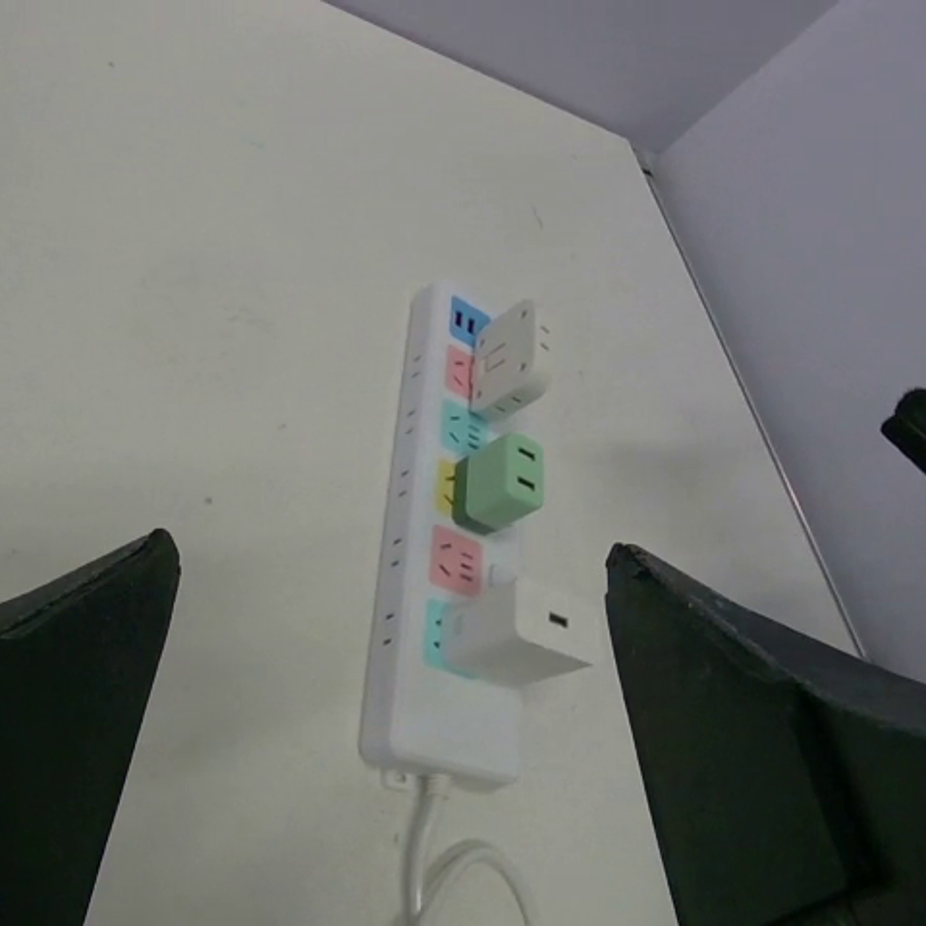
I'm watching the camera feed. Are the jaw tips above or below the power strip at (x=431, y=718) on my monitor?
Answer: above
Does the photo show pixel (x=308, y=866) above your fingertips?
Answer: no
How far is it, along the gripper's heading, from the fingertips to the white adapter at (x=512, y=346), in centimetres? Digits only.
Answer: 25.1
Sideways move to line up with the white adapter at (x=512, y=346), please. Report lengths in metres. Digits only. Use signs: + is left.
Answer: -0.057
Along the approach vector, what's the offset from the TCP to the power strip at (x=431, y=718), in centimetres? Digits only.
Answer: 5.2
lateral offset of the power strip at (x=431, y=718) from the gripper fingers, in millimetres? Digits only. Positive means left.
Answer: -11
